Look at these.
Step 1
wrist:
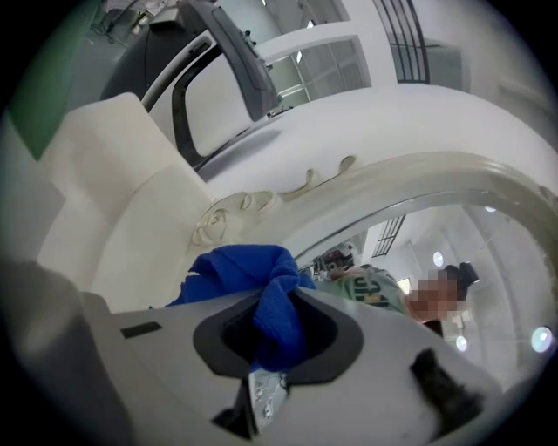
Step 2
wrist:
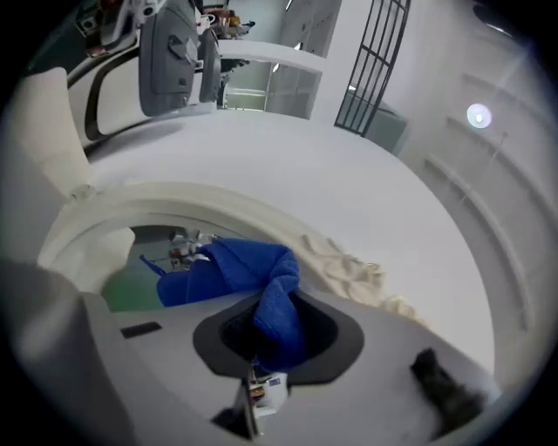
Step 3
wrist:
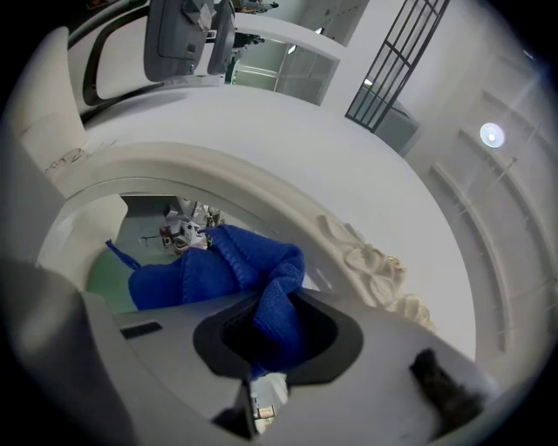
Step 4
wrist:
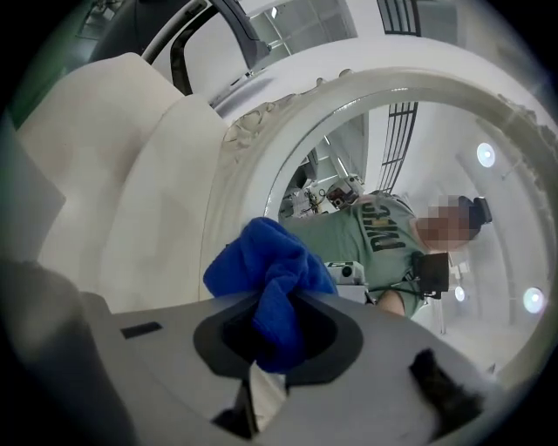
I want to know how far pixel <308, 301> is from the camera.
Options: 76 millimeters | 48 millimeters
76 millimeters
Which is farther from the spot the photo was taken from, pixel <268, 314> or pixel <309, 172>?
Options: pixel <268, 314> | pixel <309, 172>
pixel <309, 172>
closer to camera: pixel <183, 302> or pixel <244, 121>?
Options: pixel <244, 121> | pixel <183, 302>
pixel <183, 302>
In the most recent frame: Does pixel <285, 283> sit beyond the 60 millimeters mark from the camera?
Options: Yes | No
Yes
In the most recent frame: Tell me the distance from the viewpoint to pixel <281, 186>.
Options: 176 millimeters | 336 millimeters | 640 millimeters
176 millimeters
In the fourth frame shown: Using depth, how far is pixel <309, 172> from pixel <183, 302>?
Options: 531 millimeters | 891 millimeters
891 millimeters
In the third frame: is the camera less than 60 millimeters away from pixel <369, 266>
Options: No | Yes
No
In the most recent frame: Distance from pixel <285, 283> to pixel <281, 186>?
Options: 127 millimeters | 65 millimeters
127 millimeters
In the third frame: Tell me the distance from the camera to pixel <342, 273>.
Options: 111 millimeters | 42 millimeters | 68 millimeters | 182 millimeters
111 millimeters
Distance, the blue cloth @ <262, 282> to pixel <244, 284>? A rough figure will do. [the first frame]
15 millimeters
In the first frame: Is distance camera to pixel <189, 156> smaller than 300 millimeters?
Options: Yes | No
No
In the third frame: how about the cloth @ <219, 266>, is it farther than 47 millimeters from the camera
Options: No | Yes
Yes
